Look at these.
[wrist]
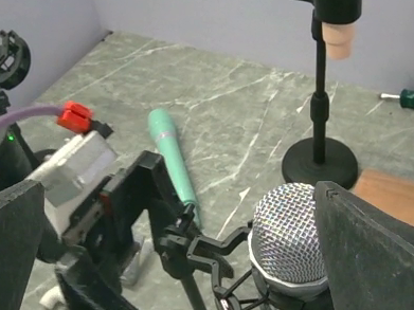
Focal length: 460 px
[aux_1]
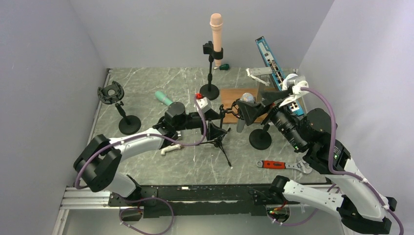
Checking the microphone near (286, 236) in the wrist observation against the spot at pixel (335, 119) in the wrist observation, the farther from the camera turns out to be the spot at pixel (335, 119) in the wrist observation.
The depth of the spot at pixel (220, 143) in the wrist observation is 30 inches.
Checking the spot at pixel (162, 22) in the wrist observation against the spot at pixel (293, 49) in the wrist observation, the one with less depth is the spot at pixel (293, 49) in the wrist observation.
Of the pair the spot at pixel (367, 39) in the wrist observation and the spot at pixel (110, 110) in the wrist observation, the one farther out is the spot at pixel (110, 110) in the wrist observation.
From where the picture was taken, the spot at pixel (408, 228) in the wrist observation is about 4 inches away.
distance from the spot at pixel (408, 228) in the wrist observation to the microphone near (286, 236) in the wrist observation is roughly 5 inches
